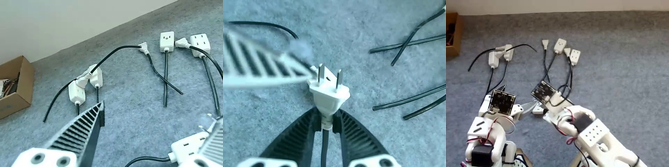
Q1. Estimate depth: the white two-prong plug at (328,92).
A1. About 109 mm.

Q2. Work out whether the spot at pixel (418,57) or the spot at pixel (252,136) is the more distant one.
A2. The spot at pixel (418,57) is more distant.

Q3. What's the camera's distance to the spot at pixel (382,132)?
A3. The camera is 194 mm from the spot at pixel (382,132).

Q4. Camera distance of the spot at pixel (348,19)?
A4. About 220 mm.

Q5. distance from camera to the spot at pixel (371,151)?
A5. 84 mm from the camera.

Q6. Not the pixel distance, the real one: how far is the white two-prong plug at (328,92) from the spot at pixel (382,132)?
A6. The distance is about 119 mm.

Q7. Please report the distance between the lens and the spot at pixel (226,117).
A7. 171 mm from the camera.

